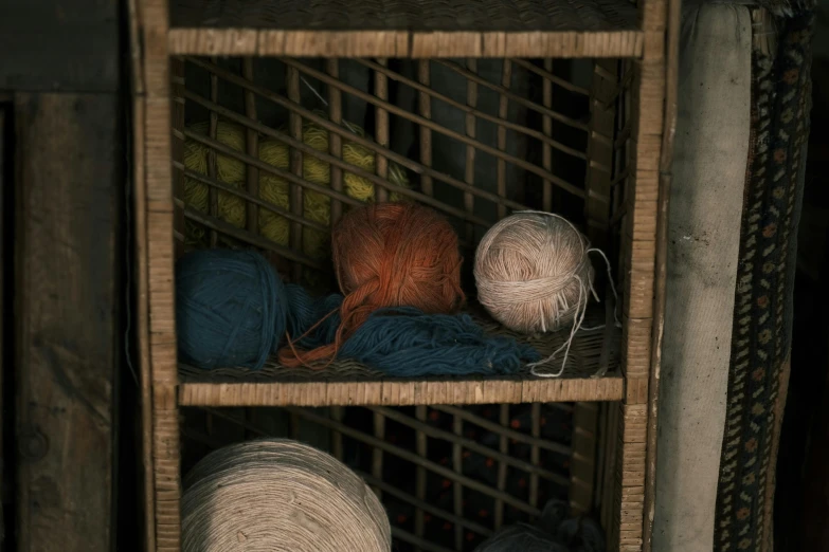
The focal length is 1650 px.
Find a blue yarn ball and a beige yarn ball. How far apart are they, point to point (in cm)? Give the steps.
Blue yarn ball: at (228, 309), depth ≈ 126.5 cm
Beige yarn ball: at (534, 272), depth ≈ 132.2 cm
Offset across the image ≈ 24.0 cm
Depth offset = 132.2 - 126.5 = 5.7 cm
Straight-line distance = √(offset across the image² + depth offset²) = √(24.0² + 5.7²) = 24.7 cm
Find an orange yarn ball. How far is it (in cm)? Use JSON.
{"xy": [390, 267], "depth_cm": 132.5}
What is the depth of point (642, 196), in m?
1.235
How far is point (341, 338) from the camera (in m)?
1.307
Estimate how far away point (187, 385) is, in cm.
123.4
